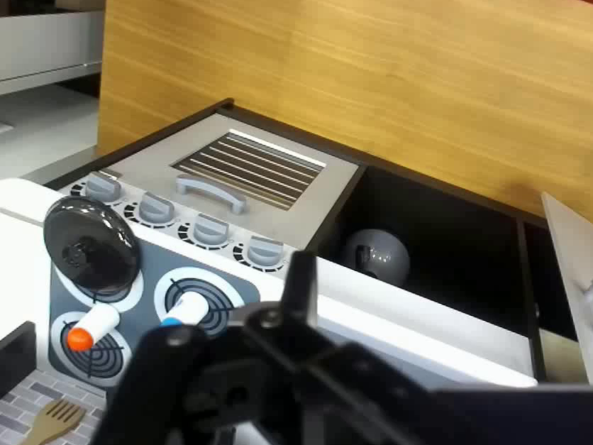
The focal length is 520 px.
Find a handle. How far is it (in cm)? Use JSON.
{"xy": [188, 183], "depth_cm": 69.9}
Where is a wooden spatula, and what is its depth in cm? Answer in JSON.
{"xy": [59, 417], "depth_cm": 65.8}
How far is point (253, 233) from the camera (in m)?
0.65
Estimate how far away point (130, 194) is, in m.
0.65
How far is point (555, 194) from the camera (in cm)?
97.4
